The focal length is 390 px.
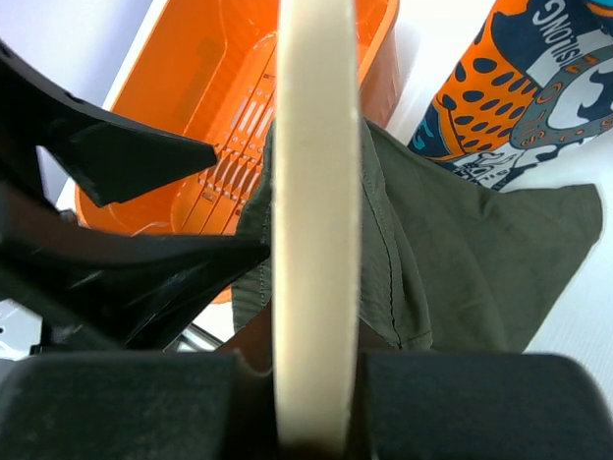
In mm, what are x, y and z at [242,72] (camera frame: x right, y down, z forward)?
(-95, -234, 573)

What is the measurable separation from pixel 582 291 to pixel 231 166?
0.451 metres

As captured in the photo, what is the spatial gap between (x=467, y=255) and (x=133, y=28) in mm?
720

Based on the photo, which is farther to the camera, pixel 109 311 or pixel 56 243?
pixel 109 311

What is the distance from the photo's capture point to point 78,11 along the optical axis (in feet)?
2.116

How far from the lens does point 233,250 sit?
0.580 feet

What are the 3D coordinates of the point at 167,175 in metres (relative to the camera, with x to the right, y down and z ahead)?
(-0.084, -0.033, 0.233)

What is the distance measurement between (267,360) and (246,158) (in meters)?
0.496

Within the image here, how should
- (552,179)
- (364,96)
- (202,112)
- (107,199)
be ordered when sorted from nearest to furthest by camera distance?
(107,199), (364,96), (552,179), (202,112)

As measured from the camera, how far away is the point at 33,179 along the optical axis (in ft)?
0.536

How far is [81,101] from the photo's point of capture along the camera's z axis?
19.5 centimetres

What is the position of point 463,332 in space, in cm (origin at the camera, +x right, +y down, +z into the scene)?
(16.9, 11.1, 41.0)

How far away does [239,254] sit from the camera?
0.595 feet

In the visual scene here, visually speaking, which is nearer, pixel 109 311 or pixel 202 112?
pixel 109 311

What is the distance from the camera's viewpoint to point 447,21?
1.645 ft

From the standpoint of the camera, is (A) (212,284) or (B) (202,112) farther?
(B) (202,112)

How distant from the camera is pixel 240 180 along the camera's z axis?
1.779ft

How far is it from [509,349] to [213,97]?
49.5 cm

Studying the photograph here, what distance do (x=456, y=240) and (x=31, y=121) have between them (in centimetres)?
39.3

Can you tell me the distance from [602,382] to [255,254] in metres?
0.385

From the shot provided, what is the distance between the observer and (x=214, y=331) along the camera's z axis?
52.6 cm

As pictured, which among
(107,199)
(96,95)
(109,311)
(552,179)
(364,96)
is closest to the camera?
(109,311)

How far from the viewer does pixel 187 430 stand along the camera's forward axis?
1.22 inches
